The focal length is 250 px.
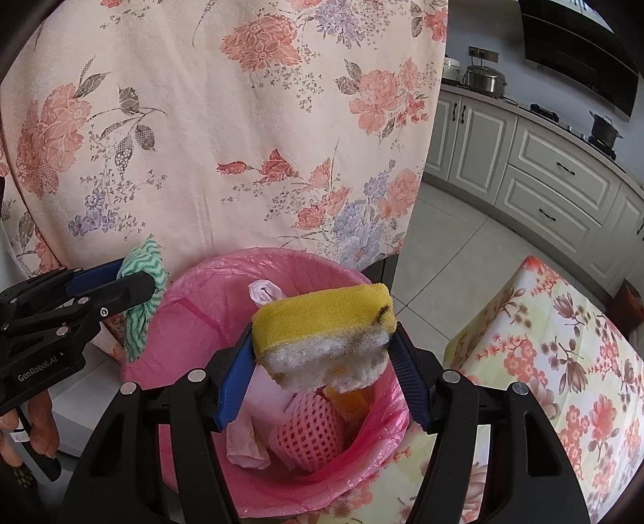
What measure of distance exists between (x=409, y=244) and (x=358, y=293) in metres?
1.234

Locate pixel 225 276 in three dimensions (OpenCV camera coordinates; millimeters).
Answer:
(-104, 11, 249)

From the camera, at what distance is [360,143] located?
34.8cm

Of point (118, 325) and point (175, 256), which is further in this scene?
point (175, 256)

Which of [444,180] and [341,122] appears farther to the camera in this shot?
[444,180]

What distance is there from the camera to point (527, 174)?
39.88 inches

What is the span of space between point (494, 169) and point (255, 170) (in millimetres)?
1542

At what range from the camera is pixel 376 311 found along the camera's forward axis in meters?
0.099

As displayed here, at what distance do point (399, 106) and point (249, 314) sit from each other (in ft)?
1.319

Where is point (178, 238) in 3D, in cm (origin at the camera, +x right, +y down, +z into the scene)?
(-17.0, -3.3, 25.5)

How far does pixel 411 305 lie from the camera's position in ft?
3.261

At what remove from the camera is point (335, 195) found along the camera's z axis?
0.373 m

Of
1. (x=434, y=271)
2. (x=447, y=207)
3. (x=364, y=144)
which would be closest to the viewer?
(x=364, y=144)

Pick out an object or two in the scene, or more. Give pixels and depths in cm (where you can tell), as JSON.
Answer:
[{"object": "yellow sponge", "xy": [322, 319], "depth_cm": 9.8}, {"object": "foam net sleeve", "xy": [308, 435]}, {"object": "pink-lined trash bin", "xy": [209, 298], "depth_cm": 25.3}, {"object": "floral curtain", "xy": [221, 129], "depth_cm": 21.8}]

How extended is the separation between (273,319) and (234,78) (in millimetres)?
240

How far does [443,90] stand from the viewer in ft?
3.755

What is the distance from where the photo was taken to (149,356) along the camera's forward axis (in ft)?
0.598

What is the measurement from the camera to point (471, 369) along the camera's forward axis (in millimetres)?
213
